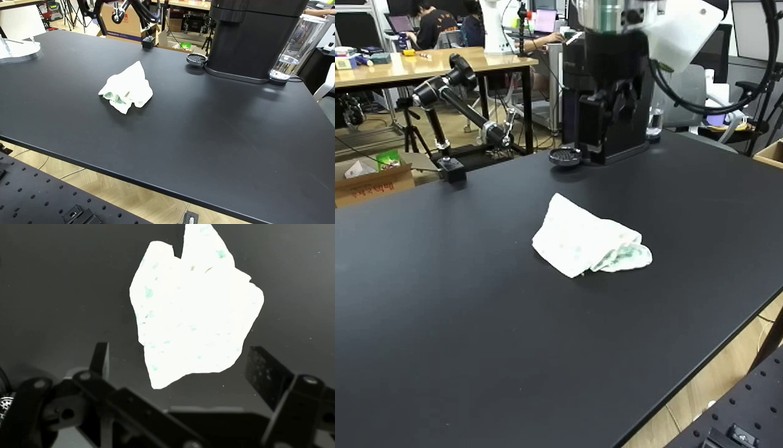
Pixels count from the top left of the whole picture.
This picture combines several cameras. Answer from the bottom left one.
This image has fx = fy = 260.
Report the depth value at the white towel at (195,312).
Answer: About 0.320 m
Measured side to side, is the white towel at (195,312) larger than 0.3 m? (yes/no)
Answer: No
